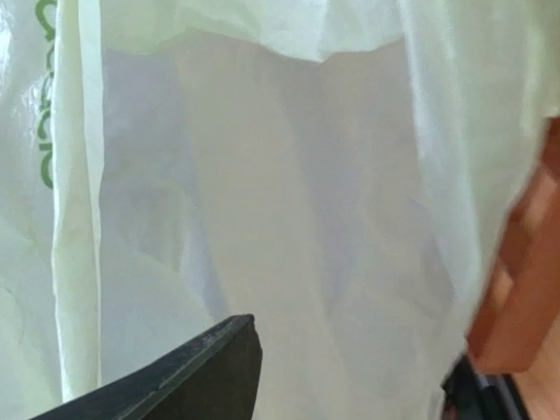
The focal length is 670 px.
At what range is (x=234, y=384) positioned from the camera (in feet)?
0.427

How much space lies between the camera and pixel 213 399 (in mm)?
118

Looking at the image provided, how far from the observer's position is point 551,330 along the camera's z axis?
48.6 cm

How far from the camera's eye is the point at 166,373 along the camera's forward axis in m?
0.108

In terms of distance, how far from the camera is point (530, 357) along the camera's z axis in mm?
503

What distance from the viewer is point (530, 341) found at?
0.492 meters

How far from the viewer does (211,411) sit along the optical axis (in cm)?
11.7

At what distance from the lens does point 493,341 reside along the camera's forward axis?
485 millimetres

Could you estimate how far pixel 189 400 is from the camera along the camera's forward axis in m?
0.107
